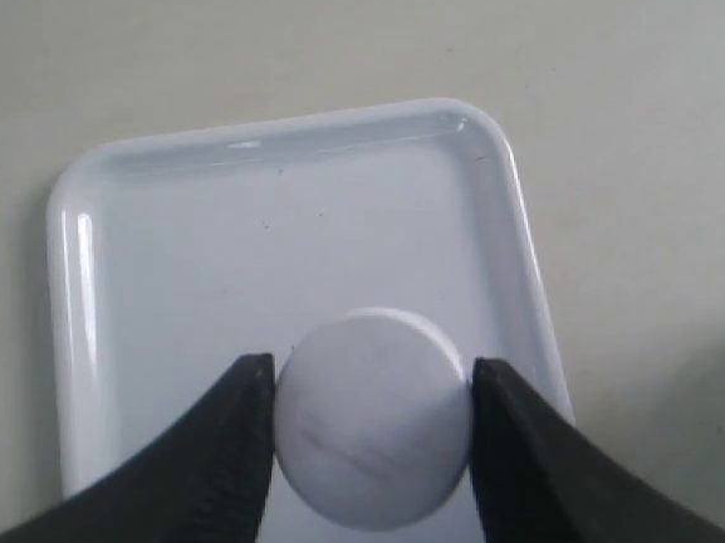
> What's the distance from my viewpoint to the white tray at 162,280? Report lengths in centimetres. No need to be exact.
The depth is 28 cm.
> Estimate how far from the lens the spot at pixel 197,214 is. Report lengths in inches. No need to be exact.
Roughly 11 in from the viewpoint.
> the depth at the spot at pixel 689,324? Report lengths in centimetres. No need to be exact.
About 26 cm.
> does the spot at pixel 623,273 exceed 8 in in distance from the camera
Yes
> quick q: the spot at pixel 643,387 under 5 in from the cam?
No
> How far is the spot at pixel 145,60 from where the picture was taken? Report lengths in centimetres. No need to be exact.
Approximately 29 cm.
